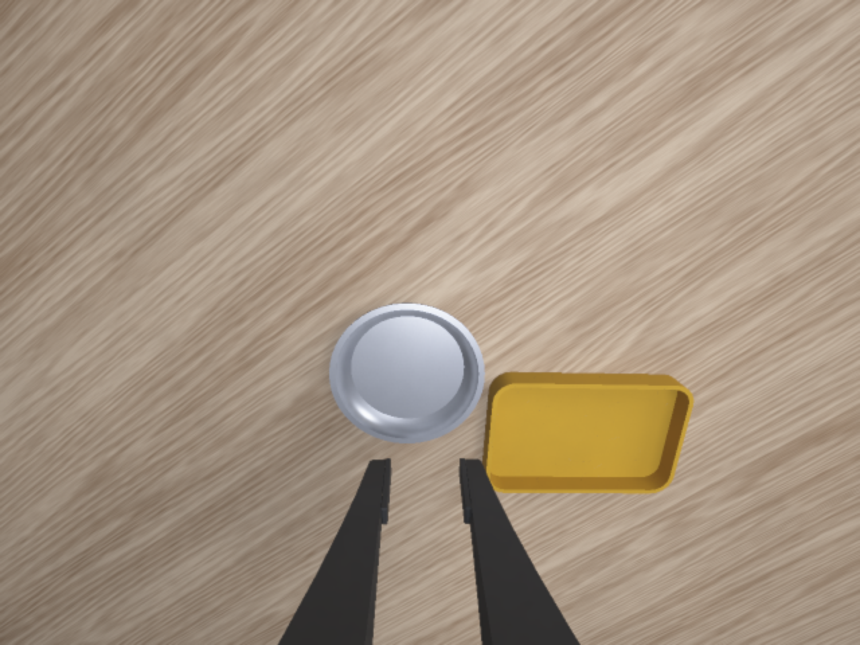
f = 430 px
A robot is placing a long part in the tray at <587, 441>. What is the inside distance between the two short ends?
9.0 cm.

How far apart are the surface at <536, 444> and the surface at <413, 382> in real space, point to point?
7.1 cm.

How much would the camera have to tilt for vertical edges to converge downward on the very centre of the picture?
20 degrees.

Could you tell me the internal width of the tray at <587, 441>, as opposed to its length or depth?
5.7 cm.

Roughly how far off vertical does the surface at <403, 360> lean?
90 degrees.

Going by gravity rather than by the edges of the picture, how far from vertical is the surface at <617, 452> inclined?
90 degrees.

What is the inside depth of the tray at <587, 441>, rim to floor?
1.0 cm.

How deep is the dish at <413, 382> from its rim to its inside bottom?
0.8 cm.

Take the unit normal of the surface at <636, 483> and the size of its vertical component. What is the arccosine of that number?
85 degrees.

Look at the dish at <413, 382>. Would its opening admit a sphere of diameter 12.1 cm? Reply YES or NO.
NO.

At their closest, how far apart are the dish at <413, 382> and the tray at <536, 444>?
0.6 cm.

